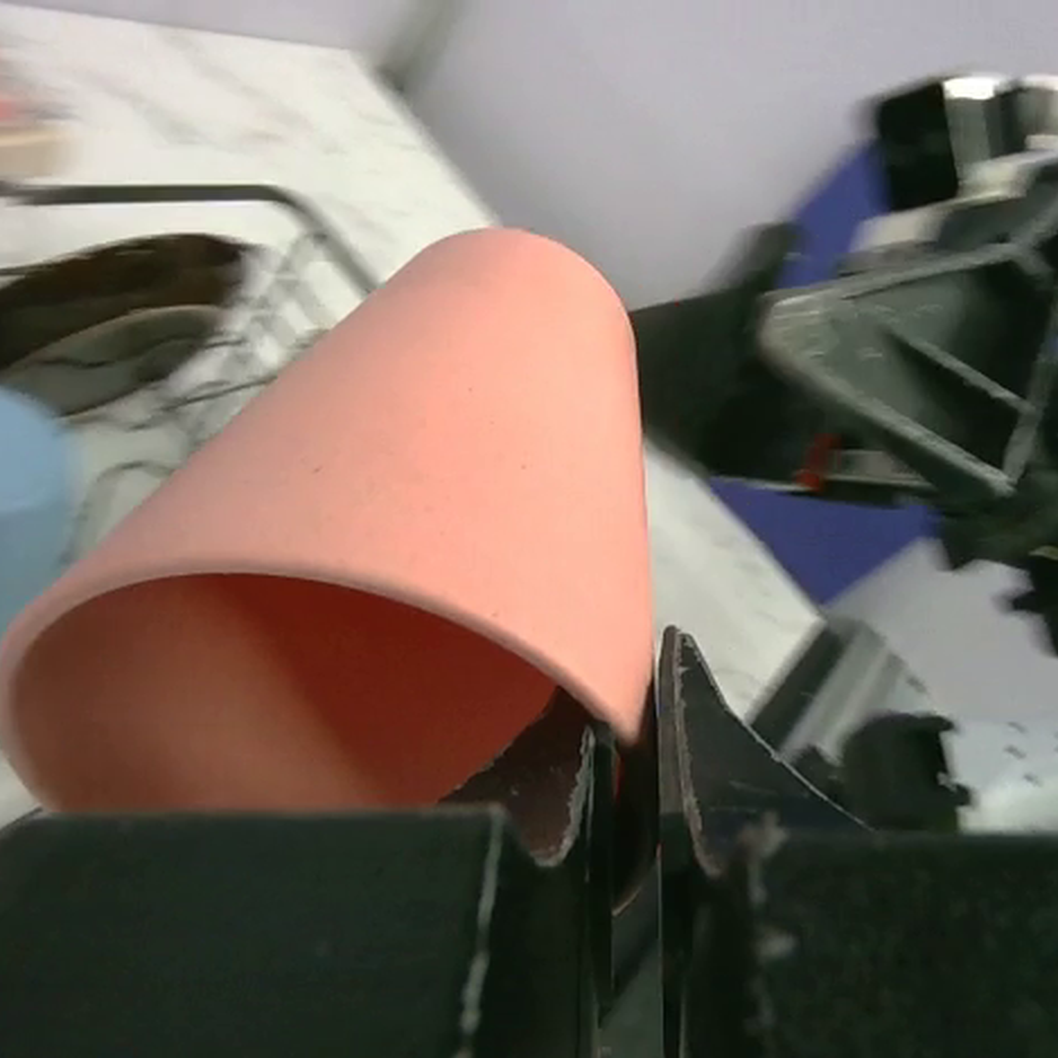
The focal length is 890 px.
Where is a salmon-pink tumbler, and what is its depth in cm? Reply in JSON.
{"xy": [400, 553], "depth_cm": 8.9}
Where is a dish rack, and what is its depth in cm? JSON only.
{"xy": [310, 280], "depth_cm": 60.7}
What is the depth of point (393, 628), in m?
0.163
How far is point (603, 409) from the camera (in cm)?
14.6
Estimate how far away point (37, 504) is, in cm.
29.6
